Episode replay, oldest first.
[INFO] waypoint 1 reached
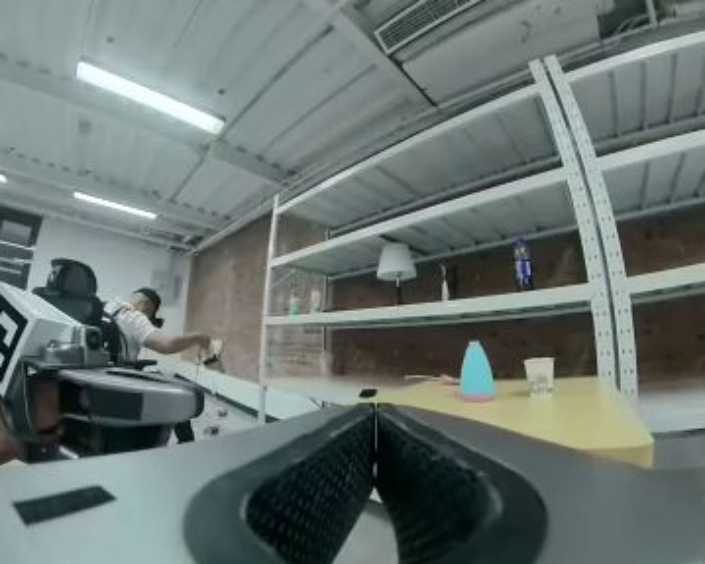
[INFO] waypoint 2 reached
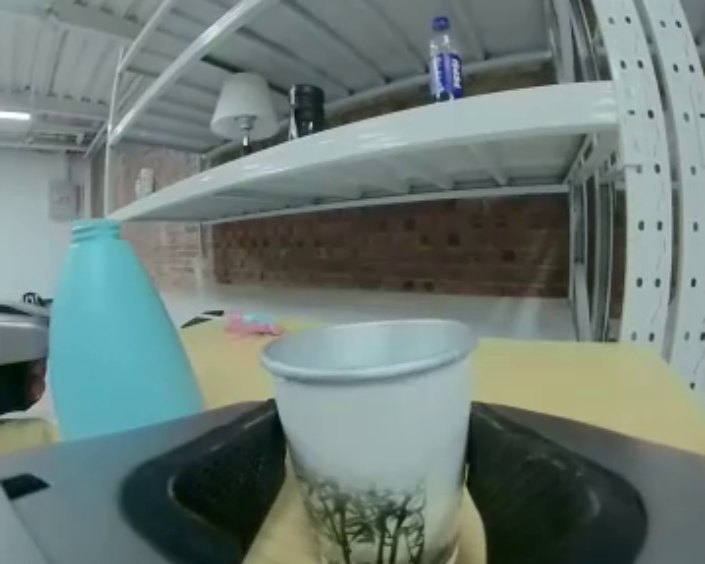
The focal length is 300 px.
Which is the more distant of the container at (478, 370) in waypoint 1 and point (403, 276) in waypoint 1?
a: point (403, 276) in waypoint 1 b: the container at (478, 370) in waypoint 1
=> a
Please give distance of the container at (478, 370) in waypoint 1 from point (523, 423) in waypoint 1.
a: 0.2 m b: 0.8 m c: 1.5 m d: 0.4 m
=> a
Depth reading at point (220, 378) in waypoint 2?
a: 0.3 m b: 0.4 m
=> a
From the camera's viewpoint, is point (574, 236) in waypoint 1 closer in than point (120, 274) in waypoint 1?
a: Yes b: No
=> a
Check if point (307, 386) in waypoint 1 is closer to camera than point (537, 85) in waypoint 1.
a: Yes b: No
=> b
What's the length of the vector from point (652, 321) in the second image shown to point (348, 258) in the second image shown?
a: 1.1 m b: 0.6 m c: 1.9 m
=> a
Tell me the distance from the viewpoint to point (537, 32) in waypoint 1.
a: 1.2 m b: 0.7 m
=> a
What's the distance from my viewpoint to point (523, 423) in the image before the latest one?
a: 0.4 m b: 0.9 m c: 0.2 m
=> a
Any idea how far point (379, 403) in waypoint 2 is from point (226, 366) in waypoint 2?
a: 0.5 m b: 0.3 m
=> b
